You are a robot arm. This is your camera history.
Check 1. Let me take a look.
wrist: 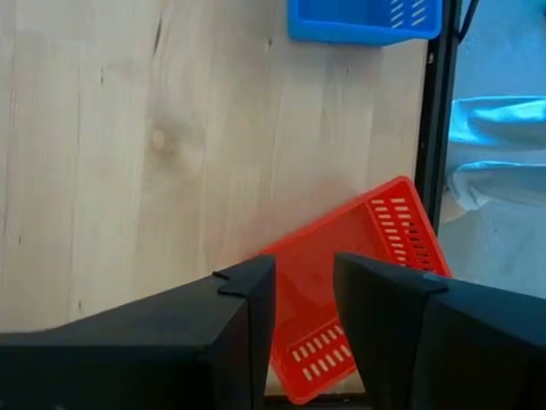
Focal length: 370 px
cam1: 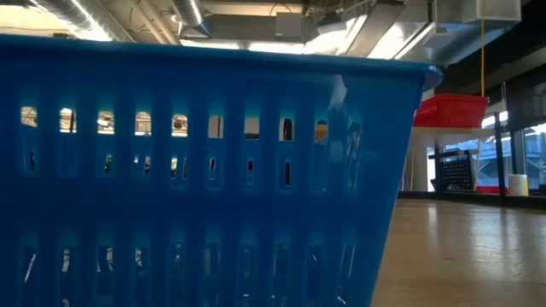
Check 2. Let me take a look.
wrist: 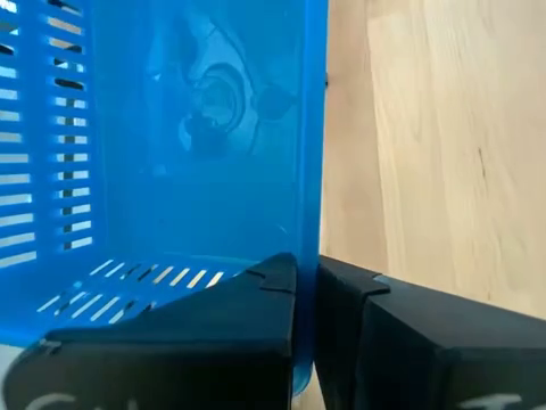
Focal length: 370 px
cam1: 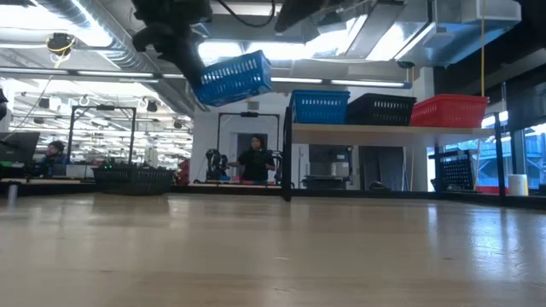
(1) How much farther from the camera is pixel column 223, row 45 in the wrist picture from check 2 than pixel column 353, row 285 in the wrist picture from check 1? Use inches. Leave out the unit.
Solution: 2.8
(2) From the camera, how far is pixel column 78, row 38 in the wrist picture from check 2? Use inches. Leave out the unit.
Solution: 6.5
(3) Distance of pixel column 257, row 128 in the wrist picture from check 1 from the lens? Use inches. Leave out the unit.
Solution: 12.1
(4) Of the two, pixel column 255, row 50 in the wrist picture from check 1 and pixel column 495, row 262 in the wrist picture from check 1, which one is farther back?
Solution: pixel column 495, row 262 in the wrist picture from check 1
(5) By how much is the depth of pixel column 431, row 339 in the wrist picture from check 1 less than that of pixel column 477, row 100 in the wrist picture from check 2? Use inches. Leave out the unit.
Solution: 8.9
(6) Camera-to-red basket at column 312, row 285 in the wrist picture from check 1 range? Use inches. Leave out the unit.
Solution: 13.0
